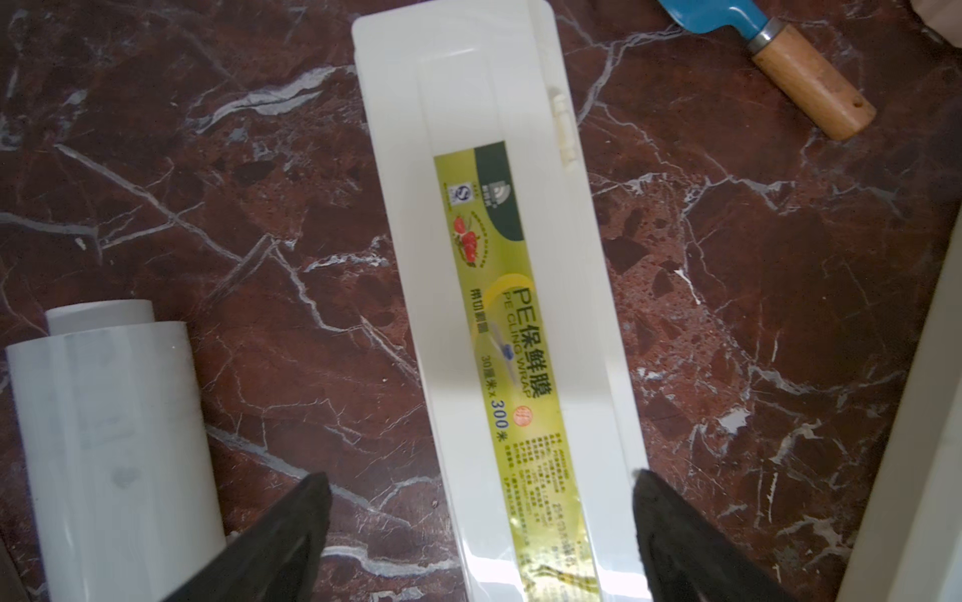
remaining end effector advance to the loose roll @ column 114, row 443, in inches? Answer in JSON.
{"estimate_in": 2.2}
